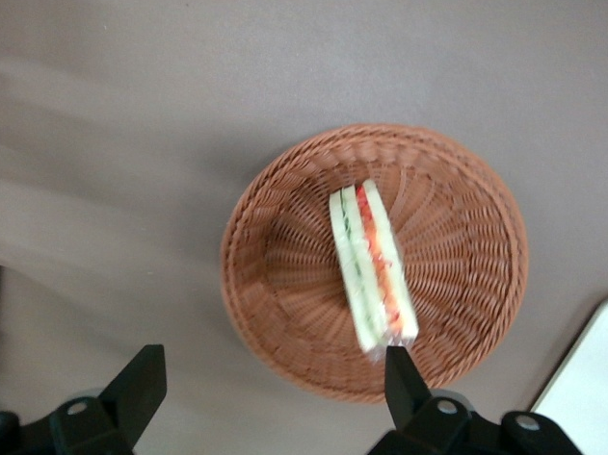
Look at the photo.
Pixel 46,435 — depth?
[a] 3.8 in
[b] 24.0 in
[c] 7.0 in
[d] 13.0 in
[a] 3.8 in
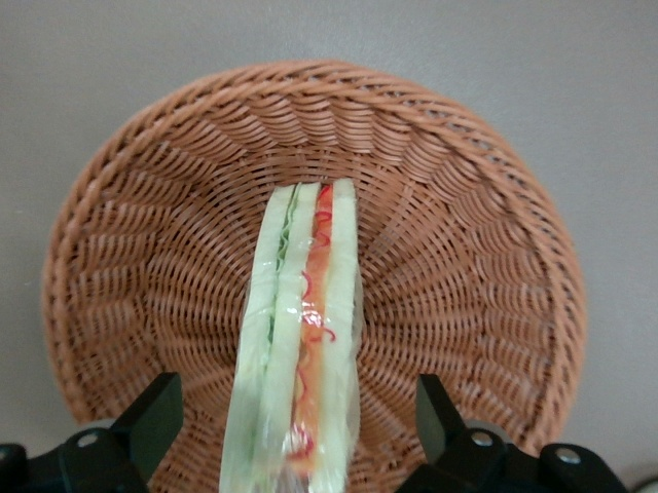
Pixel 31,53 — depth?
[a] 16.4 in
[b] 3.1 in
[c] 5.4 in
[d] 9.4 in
[d] 9.4 in
